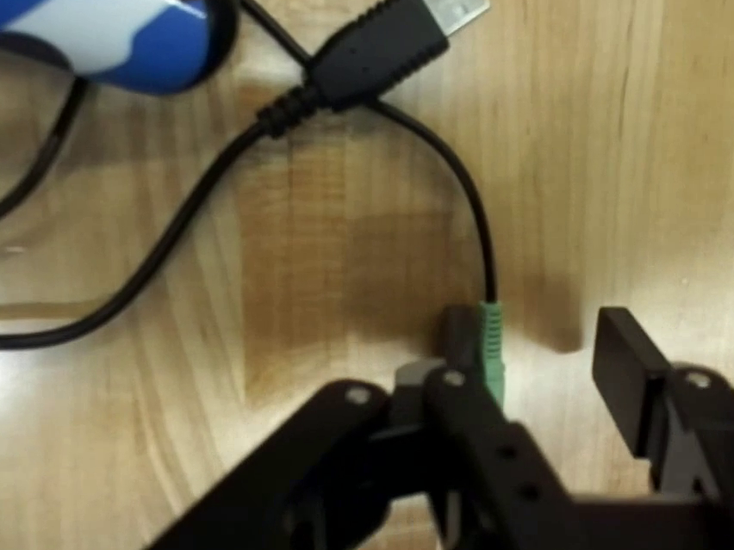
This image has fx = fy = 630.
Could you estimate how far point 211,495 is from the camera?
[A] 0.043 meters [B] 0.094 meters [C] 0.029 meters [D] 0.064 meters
B
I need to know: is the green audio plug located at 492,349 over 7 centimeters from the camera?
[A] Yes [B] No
A
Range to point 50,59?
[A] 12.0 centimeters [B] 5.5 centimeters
A
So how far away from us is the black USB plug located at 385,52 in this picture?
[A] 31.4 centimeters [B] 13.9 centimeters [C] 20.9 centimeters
B
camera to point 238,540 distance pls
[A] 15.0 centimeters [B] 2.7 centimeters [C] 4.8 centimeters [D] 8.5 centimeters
D
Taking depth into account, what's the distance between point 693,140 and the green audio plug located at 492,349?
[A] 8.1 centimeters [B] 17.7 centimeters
A
